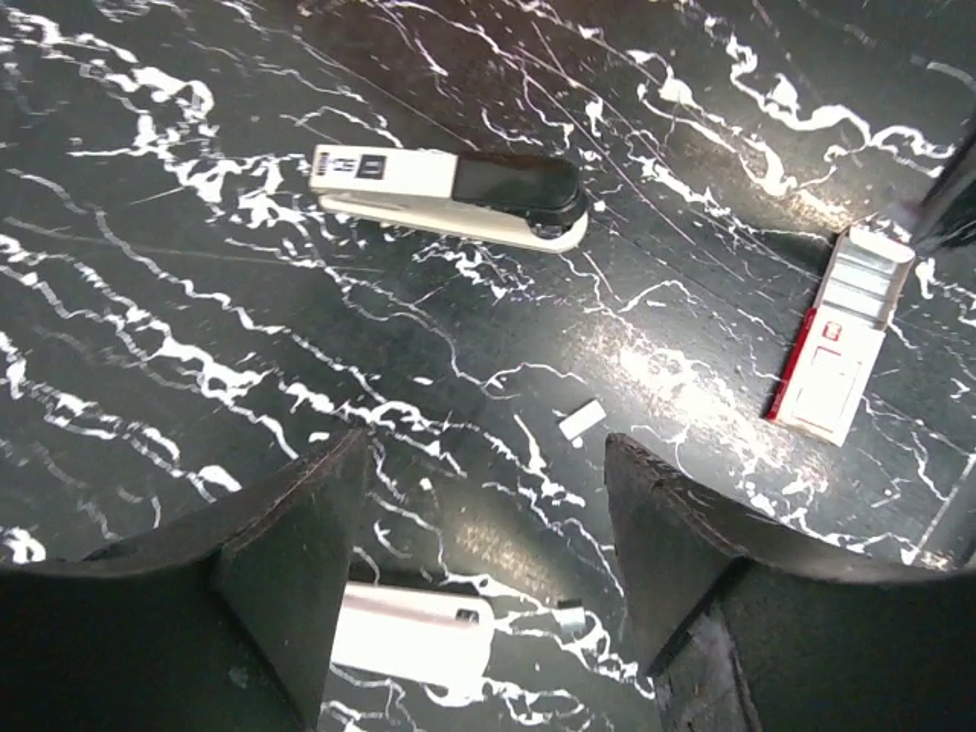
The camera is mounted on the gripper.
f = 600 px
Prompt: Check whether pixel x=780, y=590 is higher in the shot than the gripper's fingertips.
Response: No

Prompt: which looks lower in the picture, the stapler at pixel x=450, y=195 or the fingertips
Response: The fingertips

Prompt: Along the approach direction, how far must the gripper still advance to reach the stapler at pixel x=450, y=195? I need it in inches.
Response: 6.9 inches

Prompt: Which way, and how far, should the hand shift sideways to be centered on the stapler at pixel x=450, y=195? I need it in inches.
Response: Left 0.7 inches

